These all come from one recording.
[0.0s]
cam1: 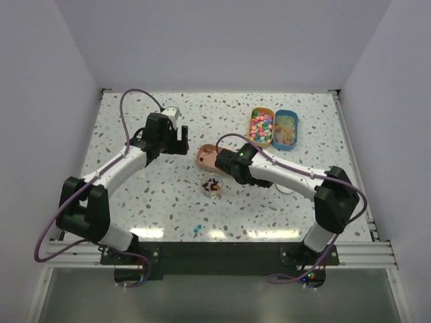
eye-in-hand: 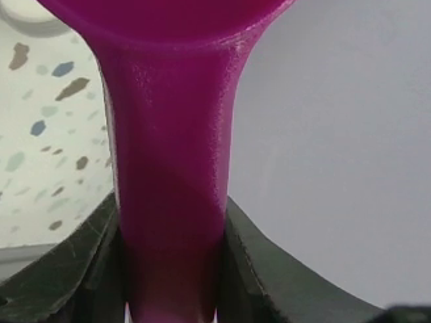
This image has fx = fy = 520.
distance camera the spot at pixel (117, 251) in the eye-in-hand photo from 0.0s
0.107 m
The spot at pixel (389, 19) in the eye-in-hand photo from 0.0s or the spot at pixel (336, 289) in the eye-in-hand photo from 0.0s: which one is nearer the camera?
the spot at pixel (336, 289) in the eye-in-hand photo from 0.0s
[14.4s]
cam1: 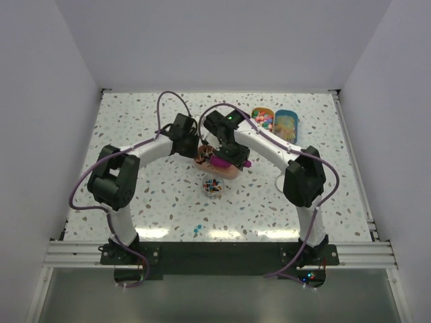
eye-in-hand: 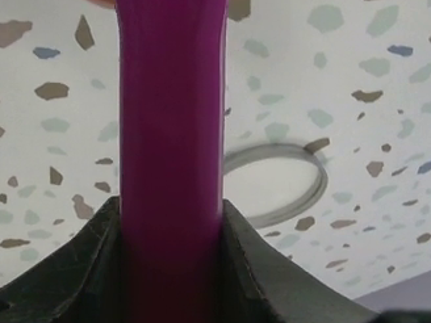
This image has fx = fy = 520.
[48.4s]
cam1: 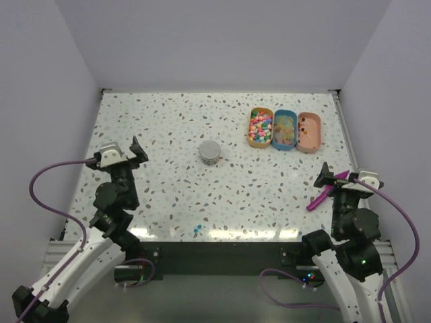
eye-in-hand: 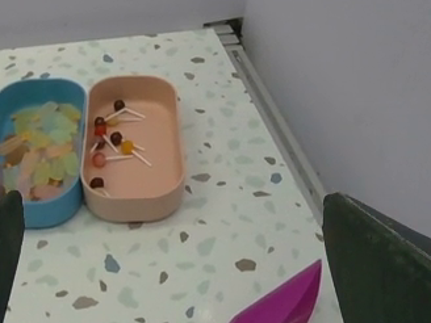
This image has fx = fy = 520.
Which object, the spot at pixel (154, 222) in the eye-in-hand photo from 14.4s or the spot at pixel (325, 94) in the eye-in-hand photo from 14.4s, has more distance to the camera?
the spot at pixel (325, 94) in the eye-in-hand photo from 14.4s
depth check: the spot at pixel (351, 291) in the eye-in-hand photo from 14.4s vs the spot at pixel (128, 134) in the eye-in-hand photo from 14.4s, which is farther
the spot at pixel (351, 291) in the eye-in-hand photo from 14.4s
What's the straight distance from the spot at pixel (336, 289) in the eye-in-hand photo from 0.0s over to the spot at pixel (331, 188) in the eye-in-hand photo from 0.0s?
0.453 m
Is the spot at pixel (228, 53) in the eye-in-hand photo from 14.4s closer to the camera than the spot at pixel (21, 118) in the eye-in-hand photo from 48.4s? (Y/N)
Y
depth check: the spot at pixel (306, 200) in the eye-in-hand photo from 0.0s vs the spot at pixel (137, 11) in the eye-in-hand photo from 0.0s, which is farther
the spot at pixel (306, 200) in the eye-in-hand photo from 0.0s
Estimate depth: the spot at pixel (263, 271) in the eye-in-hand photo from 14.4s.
0.092 m
